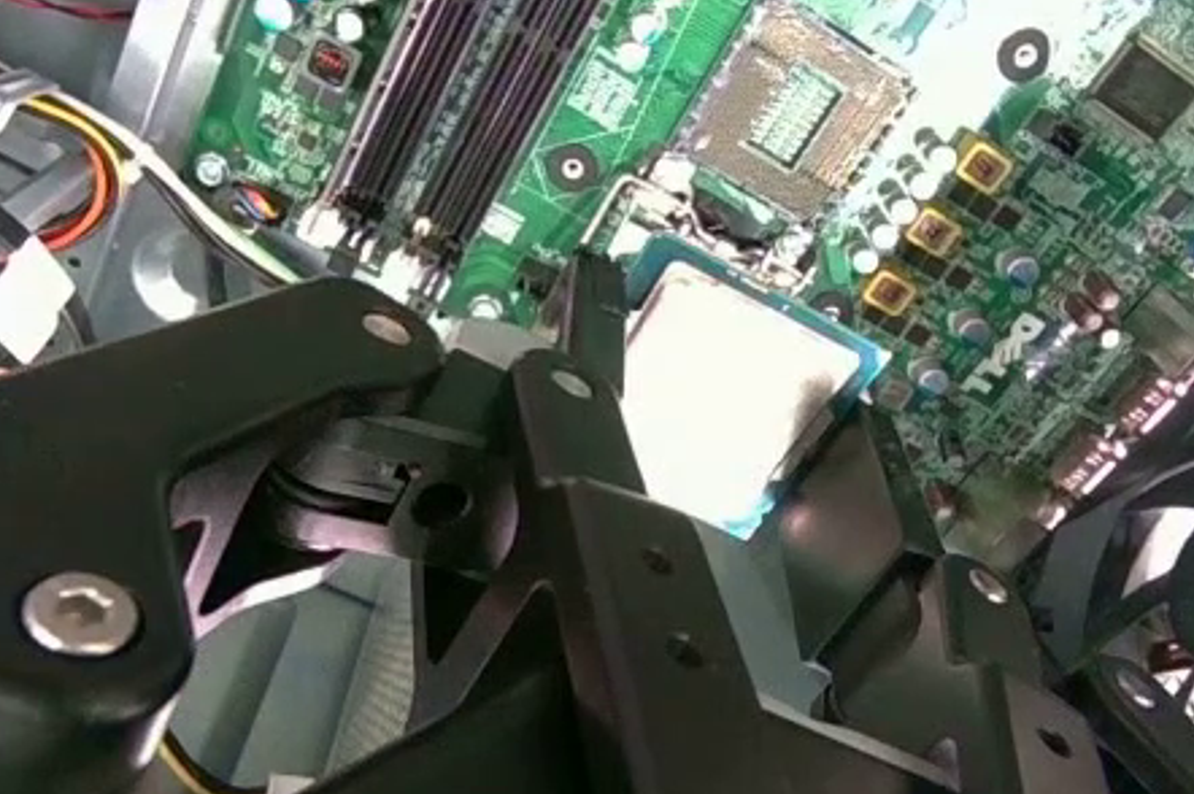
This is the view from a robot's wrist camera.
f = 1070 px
If you read the image row by row starting at the bottom edge, which of the silvery square cpu or the socket comes up first?
Answer: The silvery square cpu.
If the camera faces along -z, as in OpenGL, which would have the smaller z coordinate, the socket or the silvery square cpu?
Answer: The socket.
Within the frame, could more equal-width items be lined up side by side to the left of the socket than to its right?
Answer: Yes.
